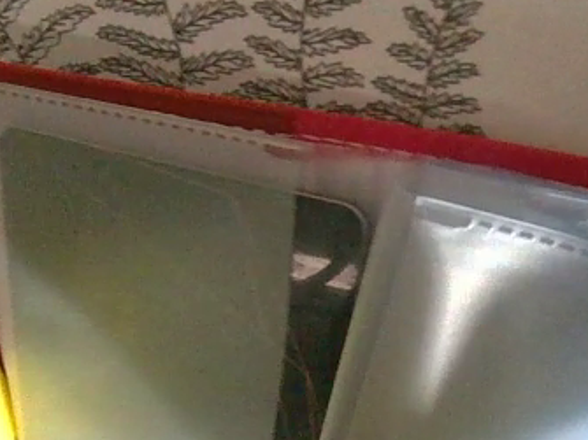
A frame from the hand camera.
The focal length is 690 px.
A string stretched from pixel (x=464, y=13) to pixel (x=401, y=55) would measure 0.3 inches.
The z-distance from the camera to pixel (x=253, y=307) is 3.7 inches.
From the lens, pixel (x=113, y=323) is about 4.2 inches away.
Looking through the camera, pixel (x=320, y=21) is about 3.3 inches away.
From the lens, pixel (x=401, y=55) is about 3.1 inches away.
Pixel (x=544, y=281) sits 2.9 inches from the camera.
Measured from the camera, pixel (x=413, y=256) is 3.2 inches away.
